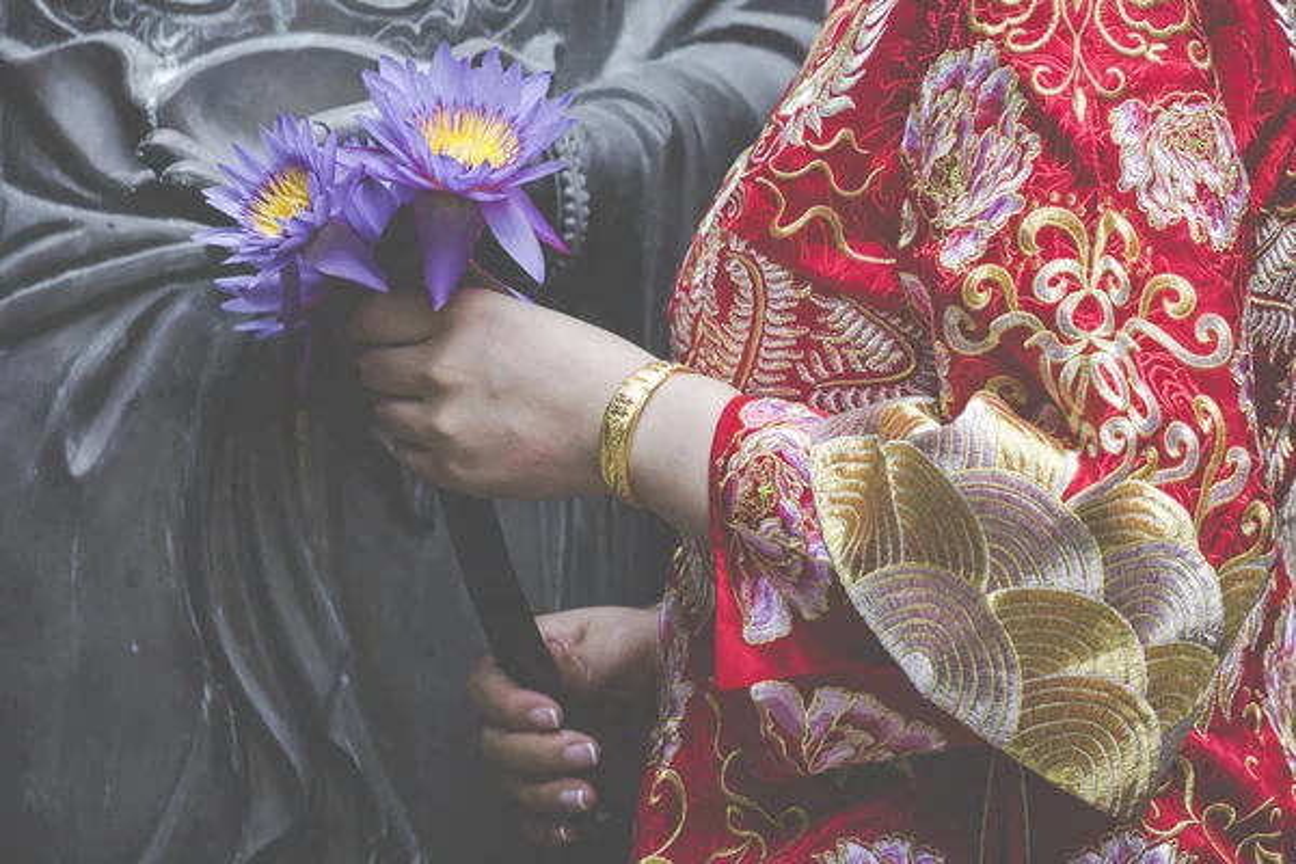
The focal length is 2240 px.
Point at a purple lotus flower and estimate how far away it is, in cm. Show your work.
Location: (465, 158)
Edge pixels: (437, 52), (532, 277)
Span in pixels = sqrt((532 - 437)**2 + (277 - 52)**2) = 244 px
Physical span ~ 10.4 cm
Depth = focal length * physical span / span in pixels = 2240 * 10.4 / 244 = 95.5 cm
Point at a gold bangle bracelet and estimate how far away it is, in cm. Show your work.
Location: (627, 426)
Edge pixels: (608, 487), (649, 363)
Span in pixels = sqrt((649 - 608)**2 + (487 - 363)**2) = 131 px
Physical span ~ 5.6 cm
Depth = focal length * physical span / span in pixels = 2240 * 5.6 / 131 = 95.8 cm
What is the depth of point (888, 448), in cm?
89.4
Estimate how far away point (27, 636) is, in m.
1.097
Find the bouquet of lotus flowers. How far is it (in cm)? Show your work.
Location: (344, 221)
Edge pixels: (370, 72), (519, 681)
Span in pixels = sqrt((519 - 370)**2 + (681 - 72)**2) = 627 px
Physical span ~ 26.8 cm
Depth = focal length * physical span / span in pixels = 2240 * 26.8 / 627 = 95.7 cm
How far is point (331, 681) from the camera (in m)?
1.188
